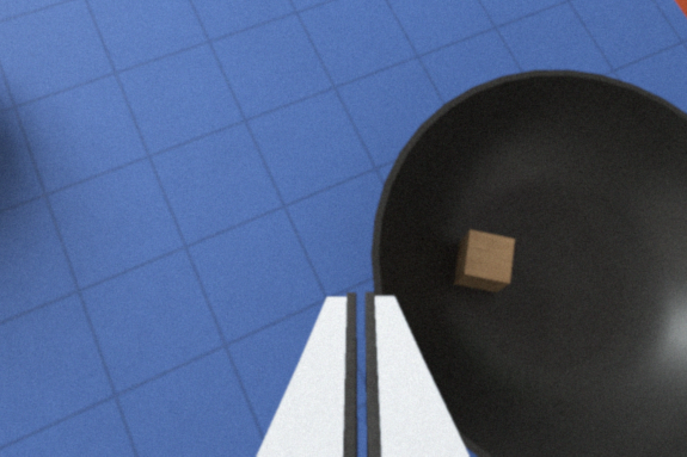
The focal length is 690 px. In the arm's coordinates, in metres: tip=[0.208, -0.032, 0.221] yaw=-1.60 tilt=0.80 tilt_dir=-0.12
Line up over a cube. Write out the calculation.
Cube: at (484, 261)
Where the gripper would land, going straight down: (309, 408)
Gap right in the picture ≈ 0.074 m
Gap up in the picture ≈ 0.058 m
Picture right, in the arm's axes = (cos(yaw), sin(yaw)) = (cos(-1.60), sin(-1.60)) = (-0.029, -1.000)
Picture up, in the arm's axes = (-sin(yaw), cos(yaw)) = (1.000, -0.029)
Move = gap right × picture right + gap up × picture up = 0.074 × (-0.029, -1.000) + 0.058 × (1.000, -0.029) = (0.056, -0.076) m
Goal = tip + move = (0.208, -0.032) + (0.056, -0.076) = (0.264, -0.108) m
Length of the move = √(0.056² + (-0.076)²) = 0.094 m
Already lined up (within 0.02 m)? 0.094 ≥ 0.02, so no
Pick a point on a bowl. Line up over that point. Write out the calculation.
Bowl: at (600, 272)
Where the gripper would land, going straight down: (309, 408)
Gap right in the picture ≈ 0.136 m
Gap up in the picture ≈ 0.059 m
Picture right, in the arm's axes = (cos(yaw), sin(yaw)) = (cos(-1.60), sin(-1.60)) = (-0.029, -1.000)
Picture up, in the arm's axes = (-sin(yaw), cos(yaw)) = (1.000, -0.029)
Move = gap right × picture right + gap up × picture up = 0.136 × (-0.029, -1.000) + 0.059 × (1.000, -0.029) = (0.055, -0.138) m
Goal = tip + move = (0.208, -0.032) + (0.055, -0.138) = (0.263, -0.170) m
Length of the move = √(0.055² + (-0.138)²) = 0.149 m
Already lined up (within 0.02 m)? 0.149 ≥ 0.02, so no
